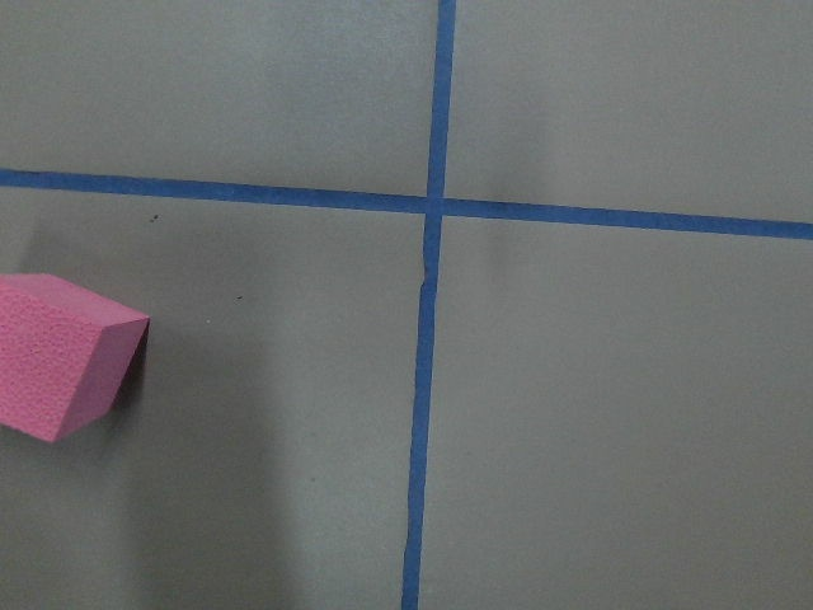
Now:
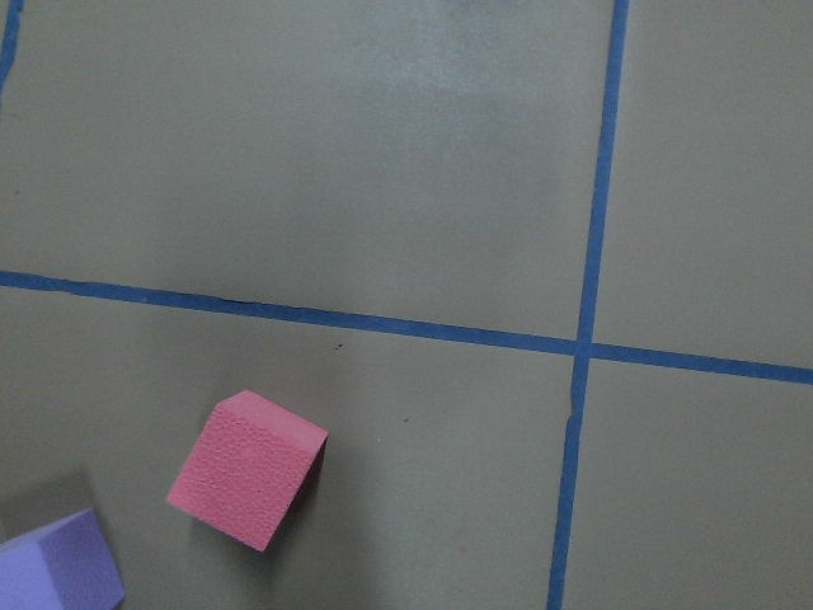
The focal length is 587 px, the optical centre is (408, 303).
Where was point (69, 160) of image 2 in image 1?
out of view
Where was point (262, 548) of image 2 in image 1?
[51, 438]
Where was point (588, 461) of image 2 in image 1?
[446, 329]
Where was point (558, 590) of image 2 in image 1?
[421, 469]
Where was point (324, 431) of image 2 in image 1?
[141, 313]
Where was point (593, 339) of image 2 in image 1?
[445, 195]
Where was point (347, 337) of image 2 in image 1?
[162, 206]
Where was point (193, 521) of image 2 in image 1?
[3, 427]
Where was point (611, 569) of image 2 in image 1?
[477, 443]
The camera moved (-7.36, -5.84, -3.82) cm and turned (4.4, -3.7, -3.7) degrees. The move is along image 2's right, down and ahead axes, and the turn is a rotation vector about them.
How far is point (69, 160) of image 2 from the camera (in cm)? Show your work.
In image 1: out of view, so can't triangulate
Depth ≈ 38.0 cm
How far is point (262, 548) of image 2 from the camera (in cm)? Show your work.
In image 1: (51, 438)
Lens distortion: small
Without the rotation = (51, 438) rotated by (-4.4, 3.7, 3.7) degrees = (86, 459)
Parallax in x = 86 − 262 = -176 px
Pixels from centre = 86 − 408 = -322 px
Depth = (focal length × move right − pixels from centre × move ahead) / parallax = (587 × (-7.36) − (-322) × (-3.82)) / (-176) = (-4320.32 − 1230.04) / (-176) = -5550.36 / (-176) = 31.5 cm
